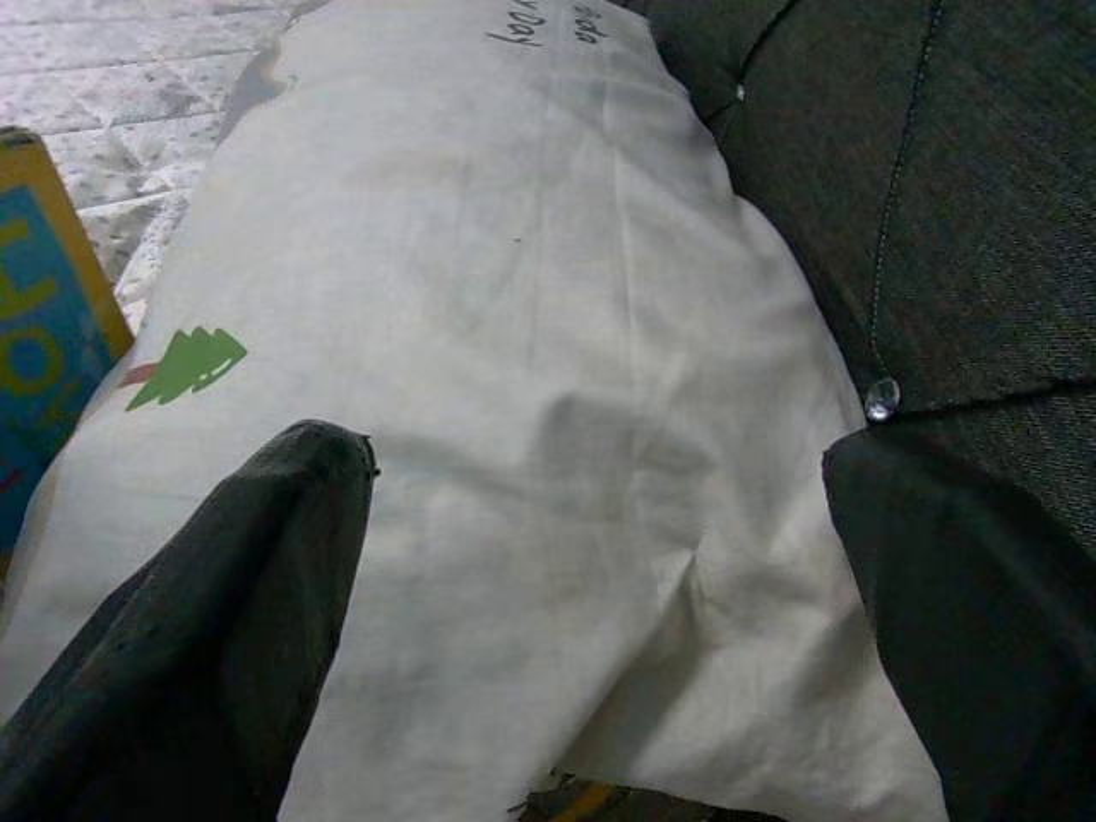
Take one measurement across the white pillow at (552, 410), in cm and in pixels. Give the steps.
Actual size ≈ 29.3 cm
Opposite edges: (95, 410), (858, 410)
Size in the image = 858 − 95 = 763 px
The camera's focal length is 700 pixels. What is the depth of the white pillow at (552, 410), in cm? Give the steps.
Distance = focal length × actual size ÷ size in the image = 700 × 29.3 ÷ 763 = 26.9 cm
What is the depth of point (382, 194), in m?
0.301
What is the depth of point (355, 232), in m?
0.290
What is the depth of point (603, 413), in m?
0.230
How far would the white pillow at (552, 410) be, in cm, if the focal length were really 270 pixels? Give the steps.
Distance = focal length × actual size ÷ size in the image = 270 × 29.3 ÷ 763 = 10.4 cm
